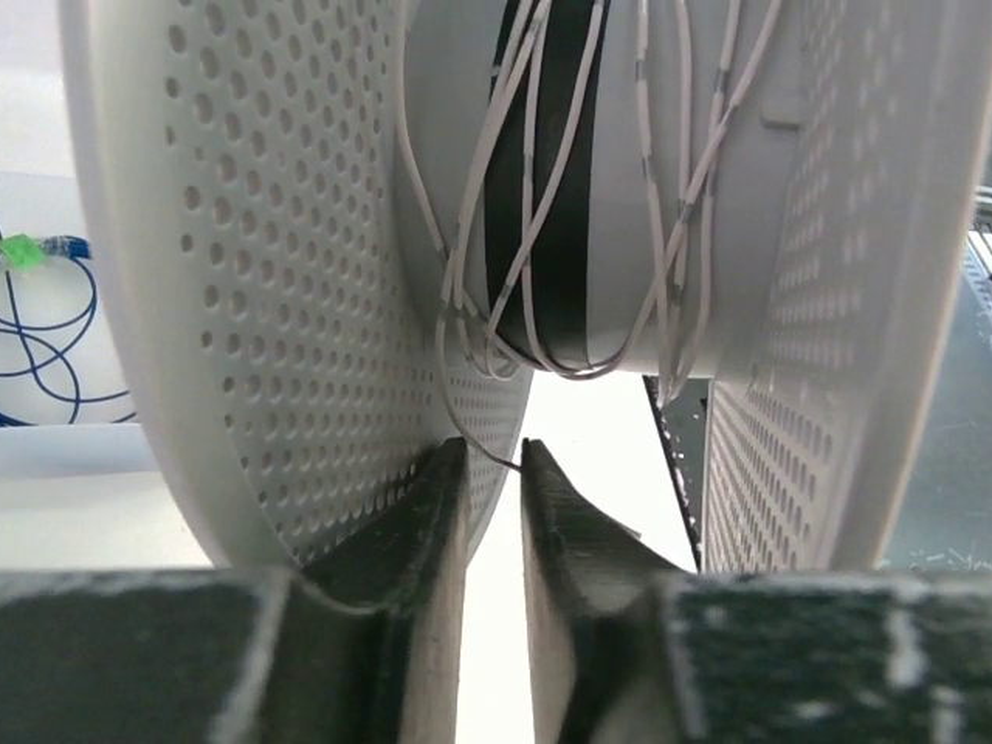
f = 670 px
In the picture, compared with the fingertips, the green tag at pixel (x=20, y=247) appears higher.
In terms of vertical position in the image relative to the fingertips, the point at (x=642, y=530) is further down.
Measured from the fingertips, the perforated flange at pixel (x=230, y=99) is 95 mm away.
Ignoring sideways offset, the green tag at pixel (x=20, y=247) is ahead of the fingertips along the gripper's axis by 205 mm.
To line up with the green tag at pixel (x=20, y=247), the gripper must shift left.
